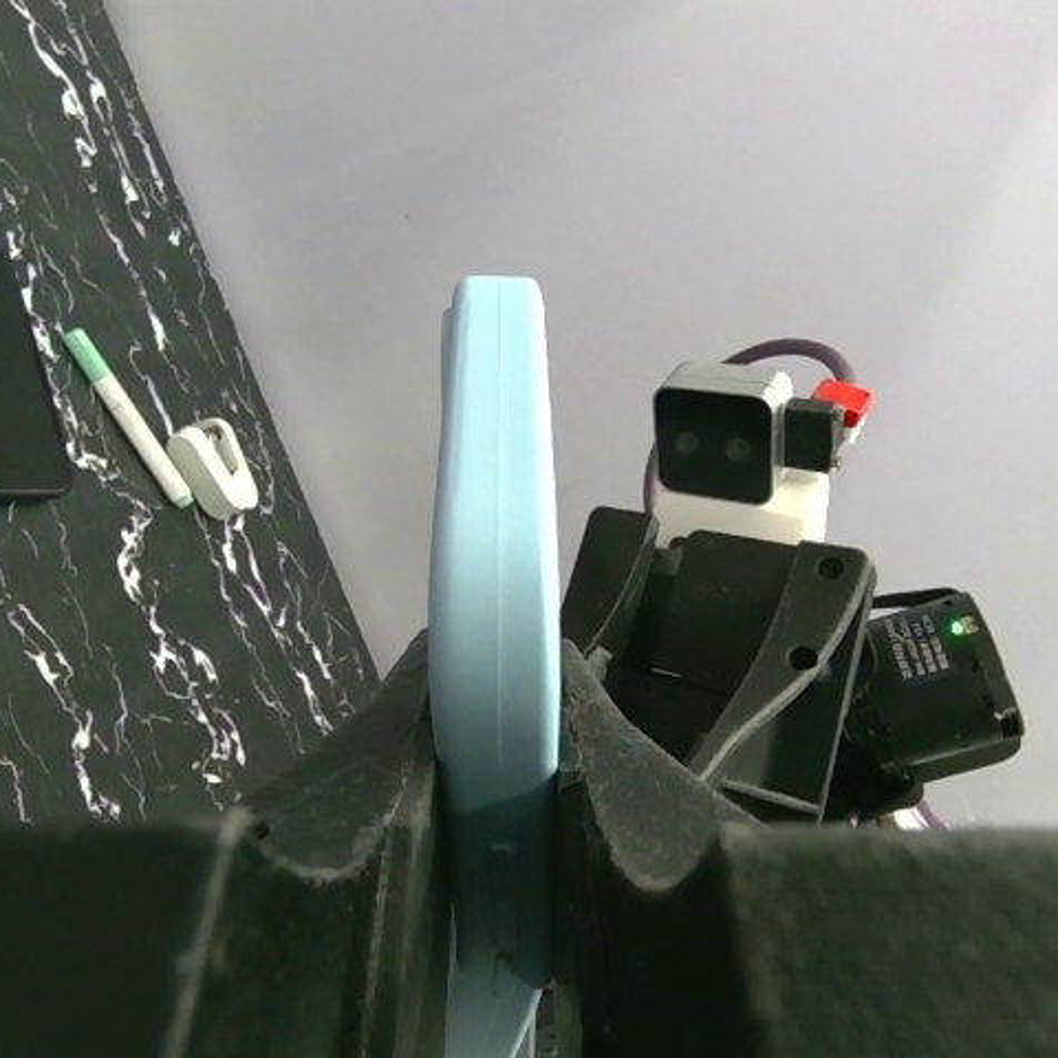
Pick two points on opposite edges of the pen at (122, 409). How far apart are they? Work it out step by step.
True size ≈ 12.4 cm
Endpoints: (69, 331), (188, 506)
Size in the image = √((188 − 69)² + (506 − 331)²) = 212 px
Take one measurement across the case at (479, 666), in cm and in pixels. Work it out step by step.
True size ≈ 1.3 cm
Endpoints: (430, 666), (560, 666)
Size in the image = 560 − 430 = 130 px
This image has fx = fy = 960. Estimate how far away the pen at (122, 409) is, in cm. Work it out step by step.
Distance from the camera = focal length × true size / size in the image = 960 × 12.4 / 212 = 56.2 cm
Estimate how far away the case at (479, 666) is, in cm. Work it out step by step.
Distance from the camera = focal length × true size / size in the image = 960 × 1.3 / 130 = 9.6 cm
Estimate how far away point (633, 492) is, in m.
0.765
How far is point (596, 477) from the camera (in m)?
0.769
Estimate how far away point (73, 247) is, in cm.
58.6
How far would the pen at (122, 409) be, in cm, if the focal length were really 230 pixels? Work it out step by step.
Distance from the camera = focal length × true size / size in the image = 230 × 12.4 / 212 = 13.5 cm
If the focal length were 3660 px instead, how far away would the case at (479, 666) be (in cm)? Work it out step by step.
Distance from the camera = focal length × true size / size in the image = 3660 × 1.3 / 130 = 36.6 cm
